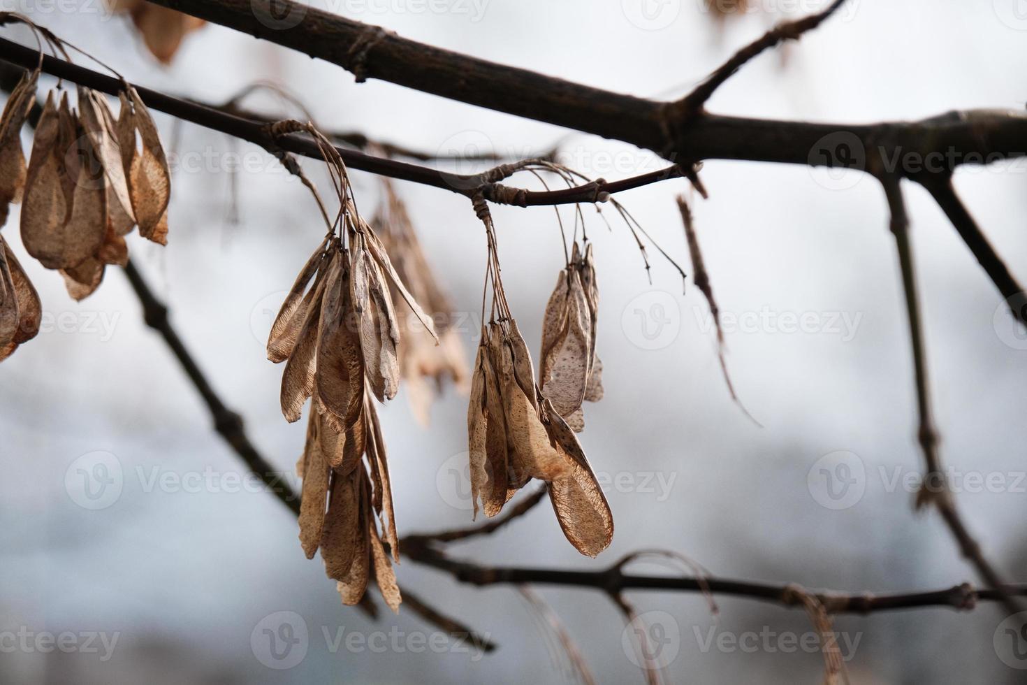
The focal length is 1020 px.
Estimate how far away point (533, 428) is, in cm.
21.6
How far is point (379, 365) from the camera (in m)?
0.20
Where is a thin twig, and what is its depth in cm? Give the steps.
Pixel: (709, 296)
Opposite edges: (678, 195), (758, 426)
Span in the image = √((758 - 678)² + (426 - 195)²) = 244 px
True span ≈ 5.9 cm
Distance from the camera = focal length × true span / span in the image = 1020 × 5.9 / 244 = 24.7 cm
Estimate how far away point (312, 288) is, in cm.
21.9
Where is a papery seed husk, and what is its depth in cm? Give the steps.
Pixel: (339, 354)
Opposite edges: (337, 258), (341, 431)
Span in the image = √((341 - 337)² + (431 - 258)²) = 173 px
True span ≈ 3.5 cm
Distance from the camera = focal length × true span / span in the image = 1020 × 3.5 / 173 = 20.6 cm
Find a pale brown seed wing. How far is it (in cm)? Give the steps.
Pixel: (494, 442)
Opposite edges: (487, 348), (496, 512)
Span in the image = √((496 - 487)² + (512 - 348)²) = 164 px
True span ≈ 3.5 cm
Distance from the camera = focal length × true span / span in the image = 1020 × 3.5 / 164 = 21.8 cm
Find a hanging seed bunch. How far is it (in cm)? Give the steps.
Pixel: (341, 388)
Opposite edges: (312, 125), (353, 602)
Span in the image = √((353 - 312)² + (602 - 125)²) = 479 px
True span ≈ 10.3 cm
Distance from the camera = focal length × true span / span in the image = 1020 × 10.3 / 479 = 21.9 cm
